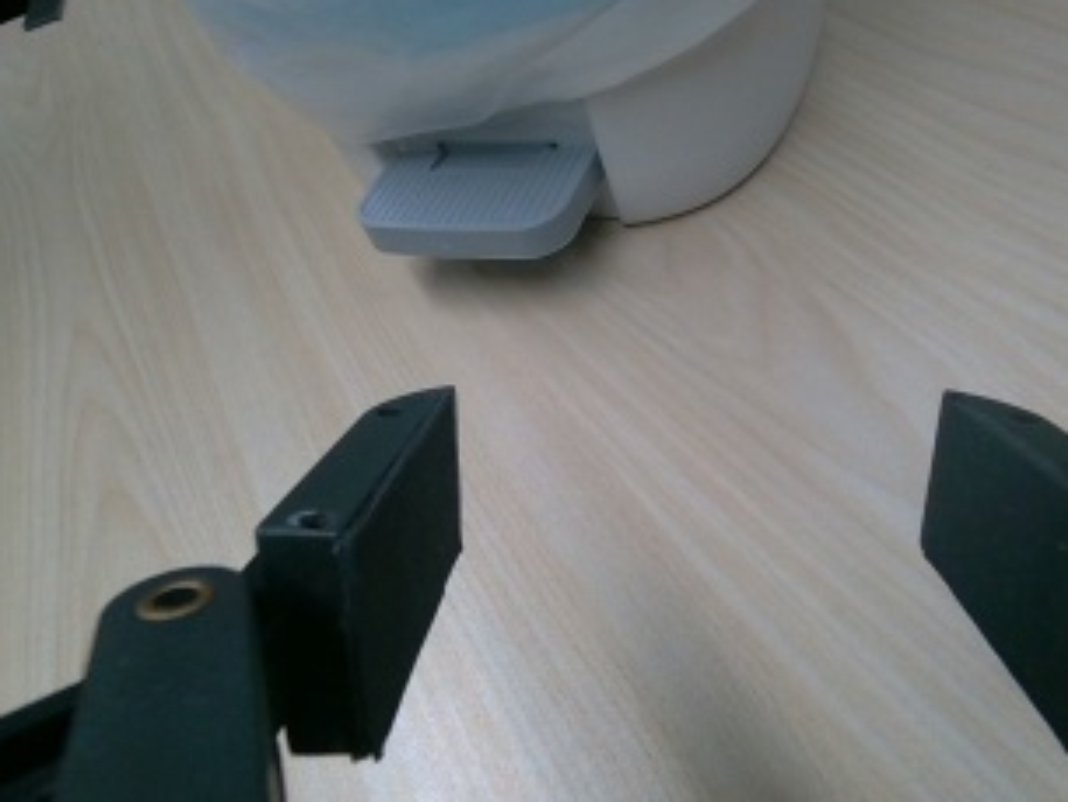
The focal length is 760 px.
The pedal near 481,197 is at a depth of 21.1 centimetres.
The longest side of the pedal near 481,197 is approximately 6.9 centimetres.
